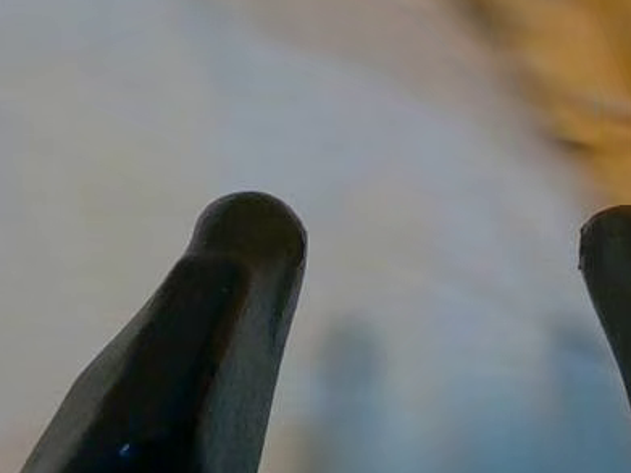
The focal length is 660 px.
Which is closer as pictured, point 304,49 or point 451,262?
point 451,262

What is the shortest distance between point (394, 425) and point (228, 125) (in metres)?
0.099

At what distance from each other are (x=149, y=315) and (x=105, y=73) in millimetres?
158

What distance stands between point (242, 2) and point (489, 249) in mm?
123

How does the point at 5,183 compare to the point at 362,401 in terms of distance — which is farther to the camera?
the point at 5,183

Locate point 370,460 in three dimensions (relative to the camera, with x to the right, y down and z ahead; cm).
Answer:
(1.2, 4.9, 14.9)

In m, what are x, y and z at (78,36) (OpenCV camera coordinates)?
(-0.077, -0.065, 0.220)

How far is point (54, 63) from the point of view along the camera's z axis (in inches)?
8.45

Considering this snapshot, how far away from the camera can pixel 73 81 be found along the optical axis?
0.690 ft

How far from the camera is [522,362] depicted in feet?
0.507

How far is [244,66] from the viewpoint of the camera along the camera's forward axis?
210 mm

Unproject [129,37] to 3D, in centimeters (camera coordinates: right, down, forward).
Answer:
(-6.0, -6.5, 21.9)

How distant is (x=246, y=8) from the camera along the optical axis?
8.80 inches

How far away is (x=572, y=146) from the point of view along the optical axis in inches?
7.08

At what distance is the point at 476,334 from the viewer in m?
0.159

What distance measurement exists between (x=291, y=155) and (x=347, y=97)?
0.027 meters

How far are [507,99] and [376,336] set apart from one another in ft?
0.273

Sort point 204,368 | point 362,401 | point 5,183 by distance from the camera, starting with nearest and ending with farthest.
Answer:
1. point 204,368
2. point 362,401
3. point 5,183

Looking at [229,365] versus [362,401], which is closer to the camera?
[229,365]

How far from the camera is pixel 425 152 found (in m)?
0.187

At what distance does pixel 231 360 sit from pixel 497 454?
98mm

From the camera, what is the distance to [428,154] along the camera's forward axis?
7.35 inches

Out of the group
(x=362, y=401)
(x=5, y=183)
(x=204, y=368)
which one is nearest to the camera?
(x=204, y=368)
